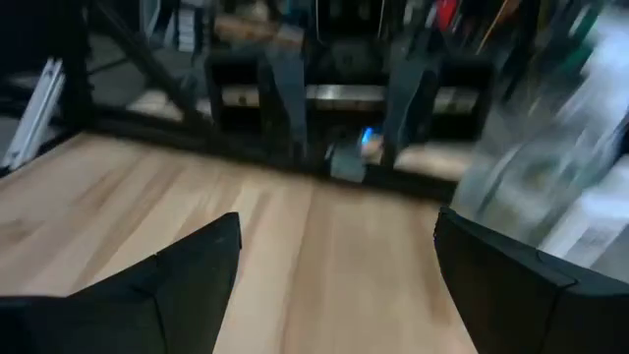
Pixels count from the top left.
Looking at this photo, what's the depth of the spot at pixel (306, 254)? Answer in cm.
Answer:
Around 36.5 cm.
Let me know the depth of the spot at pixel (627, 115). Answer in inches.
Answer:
Around 10.4 in.
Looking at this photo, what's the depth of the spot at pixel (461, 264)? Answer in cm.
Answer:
Around 8.8 cm.
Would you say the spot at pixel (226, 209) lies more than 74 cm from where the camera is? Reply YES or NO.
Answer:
NO.
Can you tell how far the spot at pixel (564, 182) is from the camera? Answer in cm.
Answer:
Around 29.1 cm.
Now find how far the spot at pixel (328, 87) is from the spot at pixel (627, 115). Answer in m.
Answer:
Around 0.257 m.
